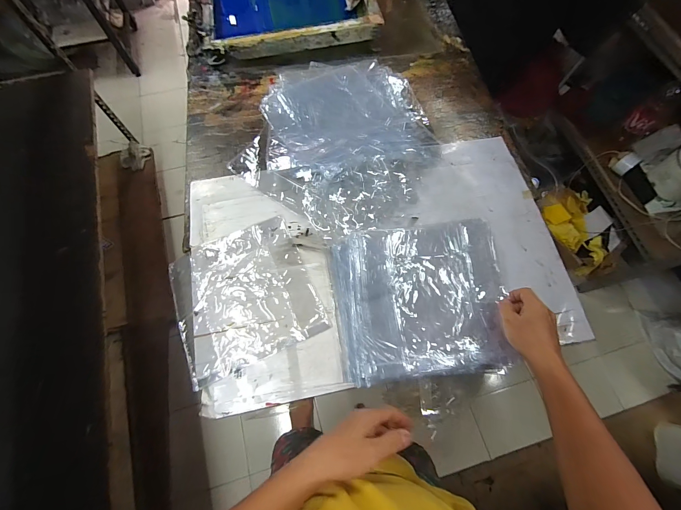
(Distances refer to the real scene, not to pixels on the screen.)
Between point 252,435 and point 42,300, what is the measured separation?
85.9 cm

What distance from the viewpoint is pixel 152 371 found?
132.4 centimetres

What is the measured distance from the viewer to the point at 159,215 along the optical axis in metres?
1.557

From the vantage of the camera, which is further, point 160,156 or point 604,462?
point 160,156

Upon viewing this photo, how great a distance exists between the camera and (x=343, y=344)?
0.508 metres

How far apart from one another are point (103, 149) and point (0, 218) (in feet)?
3.119

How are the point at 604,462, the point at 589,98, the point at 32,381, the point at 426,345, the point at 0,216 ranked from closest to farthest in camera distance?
the point at 604,462 → the point at 426,345 → the point at 32,381 → the point at 0,216 → the point at 589,98

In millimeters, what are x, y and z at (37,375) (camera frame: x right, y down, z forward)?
(-893, 356, 873)

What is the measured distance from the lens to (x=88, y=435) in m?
0.797

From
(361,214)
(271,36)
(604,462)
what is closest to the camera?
(604,462)

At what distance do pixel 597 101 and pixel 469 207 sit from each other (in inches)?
46.12

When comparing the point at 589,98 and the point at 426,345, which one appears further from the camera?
the point at 589,98

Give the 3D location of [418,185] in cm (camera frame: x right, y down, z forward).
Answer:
(16.5, -14.5, 62.2)

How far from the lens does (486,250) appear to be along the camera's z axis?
542mm

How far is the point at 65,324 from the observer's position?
3.077ft

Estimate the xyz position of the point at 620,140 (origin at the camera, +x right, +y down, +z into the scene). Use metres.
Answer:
(1.038, -0.425, 1.098)

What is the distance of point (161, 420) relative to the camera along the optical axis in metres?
1.236

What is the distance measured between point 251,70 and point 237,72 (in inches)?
1.45

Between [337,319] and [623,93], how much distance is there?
1465mm

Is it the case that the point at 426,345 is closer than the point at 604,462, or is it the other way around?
the point at 604,462

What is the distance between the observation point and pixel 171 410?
1229 mm

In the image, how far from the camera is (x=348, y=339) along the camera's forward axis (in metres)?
0.506

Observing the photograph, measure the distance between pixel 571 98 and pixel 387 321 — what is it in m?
1.554
